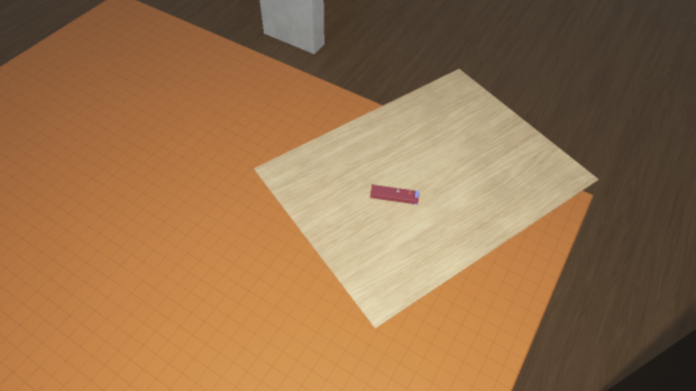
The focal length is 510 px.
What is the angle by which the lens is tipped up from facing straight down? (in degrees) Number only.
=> 37
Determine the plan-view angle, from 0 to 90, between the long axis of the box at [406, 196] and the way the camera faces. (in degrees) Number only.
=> 82
